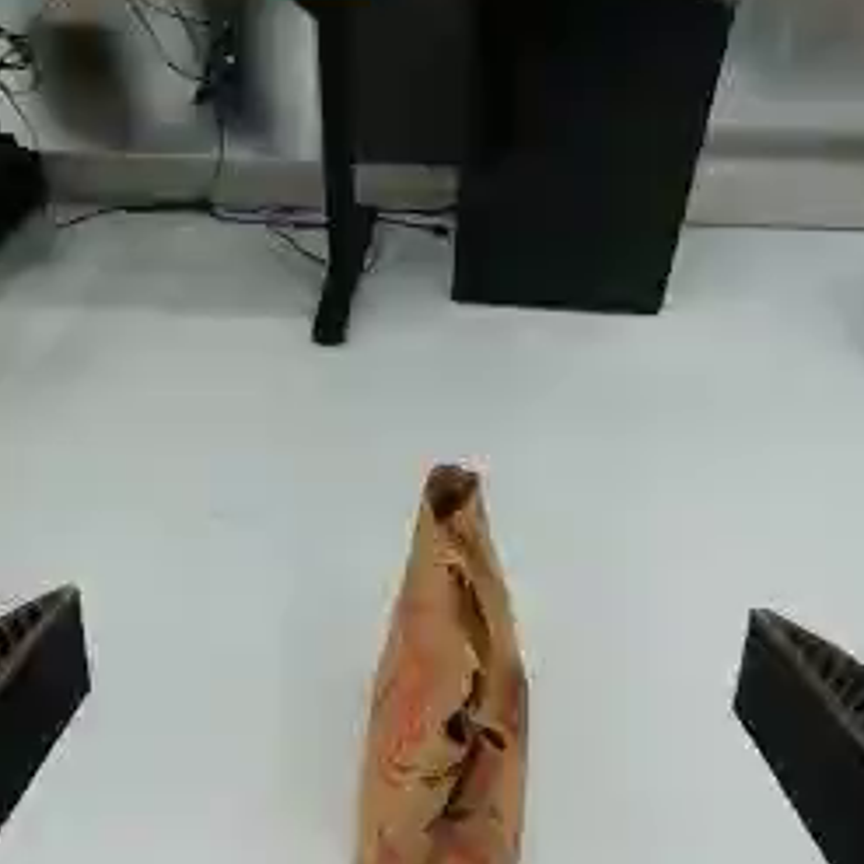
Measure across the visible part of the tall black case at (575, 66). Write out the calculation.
True size ≈ 42.1 cm
Edges: (478, 60), (719, 75)
Apparent size = √((719 − 478)² + (75 − 60)²) = 241 px
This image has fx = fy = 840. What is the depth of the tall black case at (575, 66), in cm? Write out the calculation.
Distance = focal length × true size / apparent size = 840 × 42.1 / 241 = 146.7 cm
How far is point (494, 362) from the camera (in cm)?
165.1
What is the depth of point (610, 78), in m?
1.485
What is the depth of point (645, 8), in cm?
140.8
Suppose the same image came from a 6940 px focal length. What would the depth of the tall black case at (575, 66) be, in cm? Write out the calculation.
Distance = focal length × true size / apparent size = 6940 × 42.1 / 241 = 1212.3 cm
